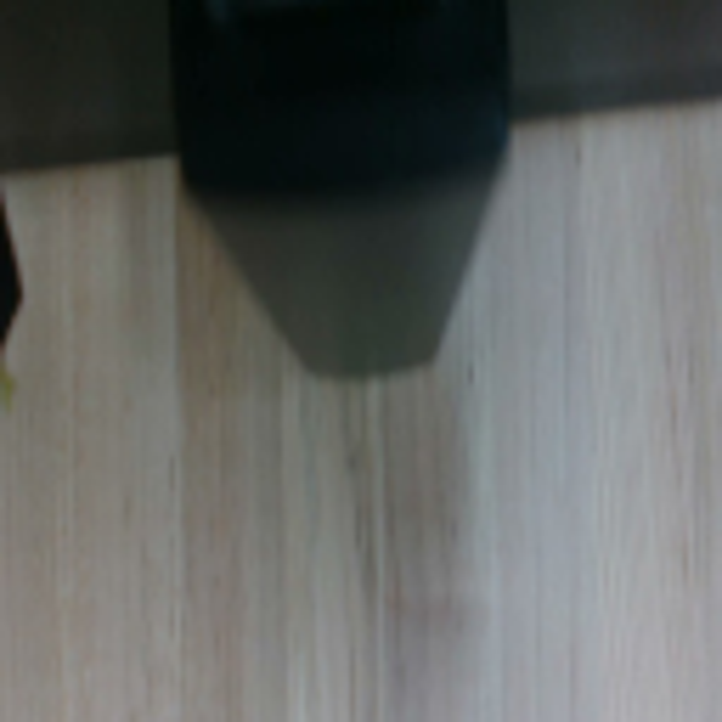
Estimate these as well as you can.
Distance from the spot at (606, 166) to the spot at (414, 645) in m? Digits only. 0.121
the depth at the spot at (414, 645) in m? Digits only. 0.210
Looking at this photo, what's the depth of the spot at (160, 448) in m? Digits only. 0.214
